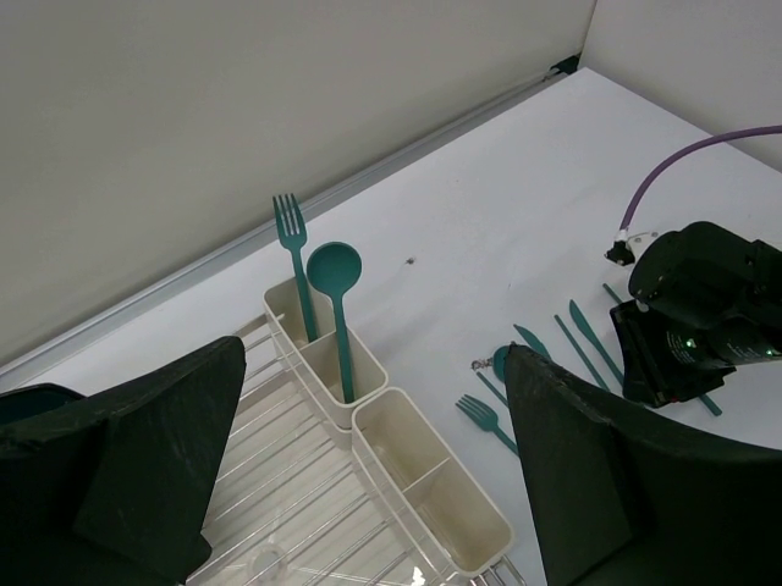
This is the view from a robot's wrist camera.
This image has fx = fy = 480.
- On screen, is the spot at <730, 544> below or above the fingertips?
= below
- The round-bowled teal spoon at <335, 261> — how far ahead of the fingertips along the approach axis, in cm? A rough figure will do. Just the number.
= 17
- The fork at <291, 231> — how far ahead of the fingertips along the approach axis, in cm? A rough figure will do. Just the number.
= 21
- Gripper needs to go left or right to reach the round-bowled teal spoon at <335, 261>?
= left
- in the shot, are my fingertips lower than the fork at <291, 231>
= yes
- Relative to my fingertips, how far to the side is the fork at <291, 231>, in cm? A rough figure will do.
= left by 8
